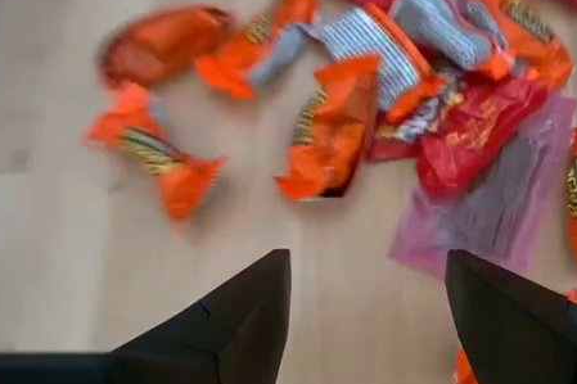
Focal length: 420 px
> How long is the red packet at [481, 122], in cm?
7.4 centimeters
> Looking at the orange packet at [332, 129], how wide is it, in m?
0.032 meters
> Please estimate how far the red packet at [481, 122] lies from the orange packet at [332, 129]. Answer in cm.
7.2 centimeters
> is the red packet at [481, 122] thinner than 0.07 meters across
yes
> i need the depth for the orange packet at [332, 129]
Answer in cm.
19.0 centimeters
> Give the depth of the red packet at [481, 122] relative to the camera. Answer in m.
0.200 meters
